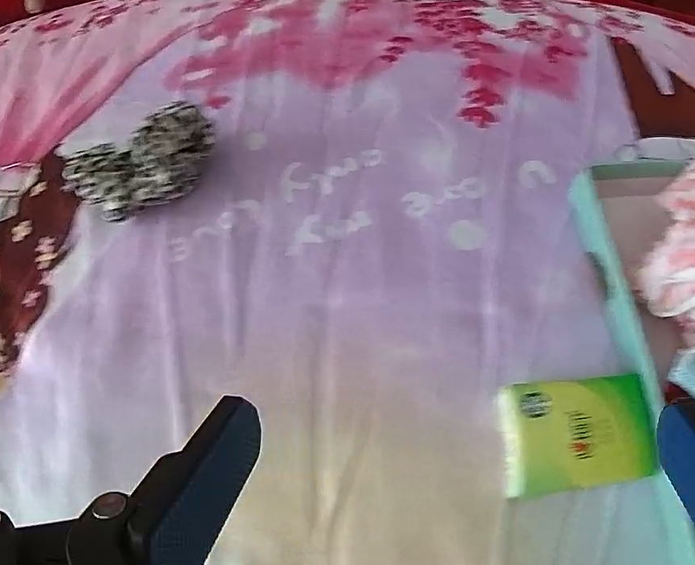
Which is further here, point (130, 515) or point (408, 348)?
point (408, 348)

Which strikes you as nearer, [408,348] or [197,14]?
[408,348]

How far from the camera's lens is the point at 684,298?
184 millimetres

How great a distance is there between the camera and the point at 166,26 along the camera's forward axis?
341 mm

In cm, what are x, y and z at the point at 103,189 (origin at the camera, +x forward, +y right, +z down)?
(23.0, -12.8, -4.5)

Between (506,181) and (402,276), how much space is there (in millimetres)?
84

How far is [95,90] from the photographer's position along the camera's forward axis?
0.312 m

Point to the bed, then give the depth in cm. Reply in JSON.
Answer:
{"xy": [336, 306], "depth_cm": 23.2}

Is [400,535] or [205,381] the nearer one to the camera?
[400,535]

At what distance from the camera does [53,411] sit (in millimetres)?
214

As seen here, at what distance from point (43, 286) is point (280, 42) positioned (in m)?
0.224

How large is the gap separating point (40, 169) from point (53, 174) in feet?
0.053

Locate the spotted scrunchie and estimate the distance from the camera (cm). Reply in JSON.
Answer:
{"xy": [145, 169], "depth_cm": 23.5}

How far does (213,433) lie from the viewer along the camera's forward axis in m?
0.099

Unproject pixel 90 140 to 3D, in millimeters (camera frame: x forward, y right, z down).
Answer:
(289, -177, -90)

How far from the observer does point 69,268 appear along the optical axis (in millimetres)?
248

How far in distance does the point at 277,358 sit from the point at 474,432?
3.67 inches

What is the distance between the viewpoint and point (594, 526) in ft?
0.582

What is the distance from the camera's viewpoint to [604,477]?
0.169 meters
